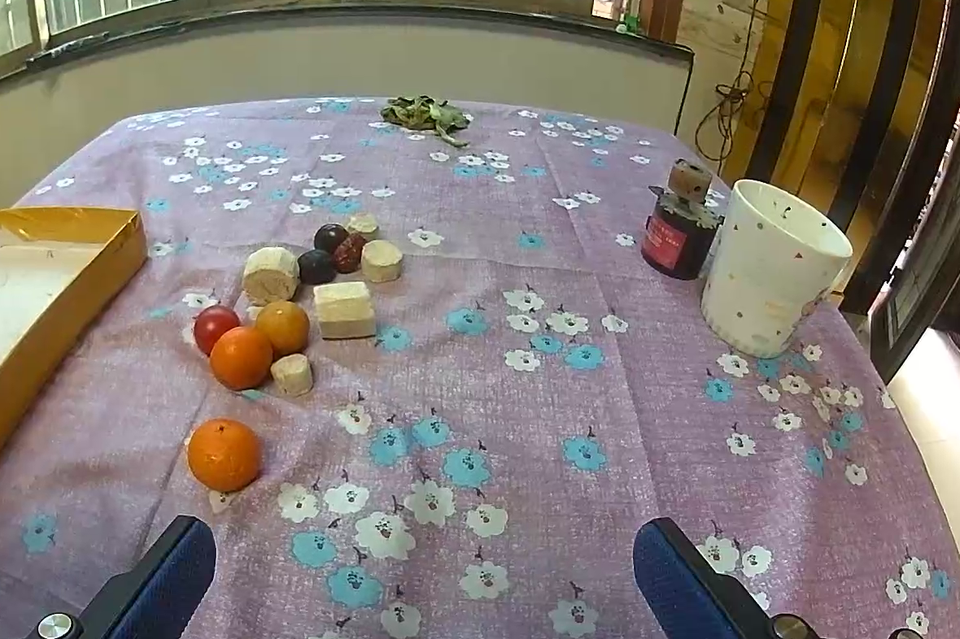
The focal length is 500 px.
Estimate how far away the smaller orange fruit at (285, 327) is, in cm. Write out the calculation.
Real size ≈ 3.3 cm
Edges: (269, 304), (302, 350)
Apparent size = √((302 − 269)² + (350 − 304)²) = 57 px
Distance = focal length × real size ÷ apparent size = 500 × 3.3 ÷ 57 = 28.9 cm
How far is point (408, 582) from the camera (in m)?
0.198
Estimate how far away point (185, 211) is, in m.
0.414
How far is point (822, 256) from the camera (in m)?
0.231
